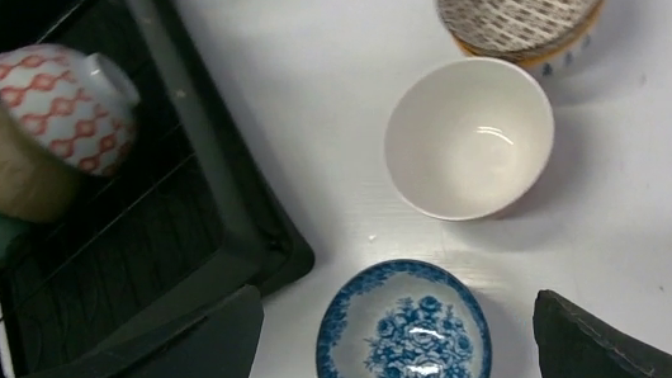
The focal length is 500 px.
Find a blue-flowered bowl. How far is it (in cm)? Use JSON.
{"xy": [403, 338], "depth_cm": 36.1}
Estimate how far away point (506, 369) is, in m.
0.344
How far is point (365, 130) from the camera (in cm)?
43.0
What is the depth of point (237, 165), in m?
0.402
